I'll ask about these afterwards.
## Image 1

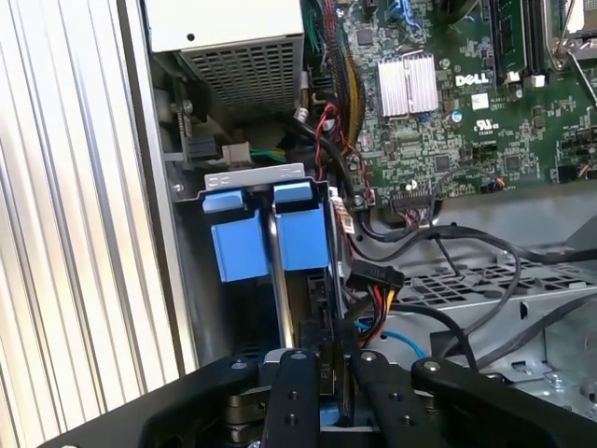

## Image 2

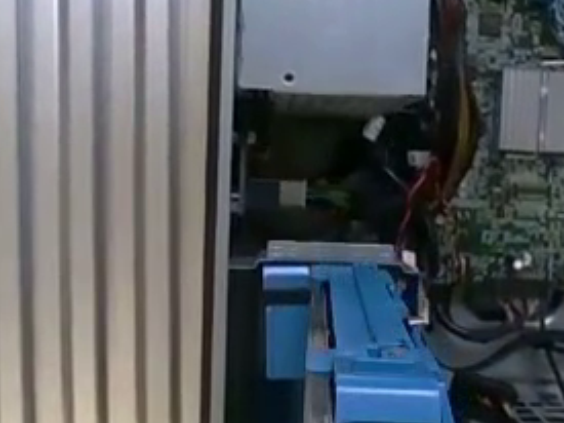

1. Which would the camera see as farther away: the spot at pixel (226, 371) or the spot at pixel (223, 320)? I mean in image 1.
The spot at pixel (223, 320)
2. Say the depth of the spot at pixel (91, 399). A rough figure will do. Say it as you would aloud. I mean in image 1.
Thirteen inches
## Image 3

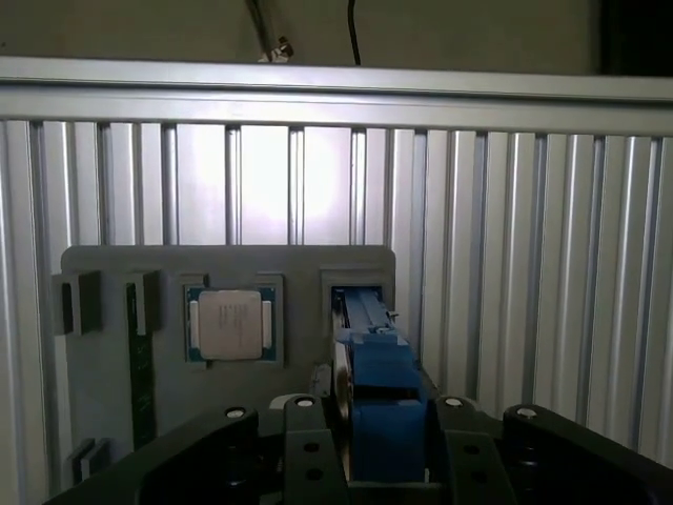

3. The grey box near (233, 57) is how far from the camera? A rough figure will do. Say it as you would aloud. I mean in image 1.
Six inches
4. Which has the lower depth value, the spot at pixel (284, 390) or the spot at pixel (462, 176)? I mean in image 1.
The spot at pixel (284, 390)
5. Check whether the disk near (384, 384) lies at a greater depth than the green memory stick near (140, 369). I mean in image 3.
No
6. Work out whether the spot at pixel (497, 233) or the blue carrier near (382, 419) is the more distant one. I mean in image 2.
The spot at pixel (497, 233)
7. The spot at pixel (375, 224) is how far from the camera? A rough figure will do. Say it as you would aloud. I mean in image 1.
Twelve inches
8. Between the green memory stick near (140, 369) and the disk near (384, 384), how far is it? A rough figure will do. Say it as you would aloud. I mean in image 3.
Seven inches
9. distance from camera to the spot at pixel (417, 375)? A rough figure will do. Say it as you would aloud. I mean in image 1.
Four inches
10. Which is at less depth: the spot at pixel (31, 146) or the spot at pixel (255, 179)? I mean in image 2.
The spot at pixel (255, 179)
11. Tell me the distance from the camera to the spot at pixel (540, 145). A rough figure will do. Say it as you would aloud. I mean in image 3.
Eleven inches
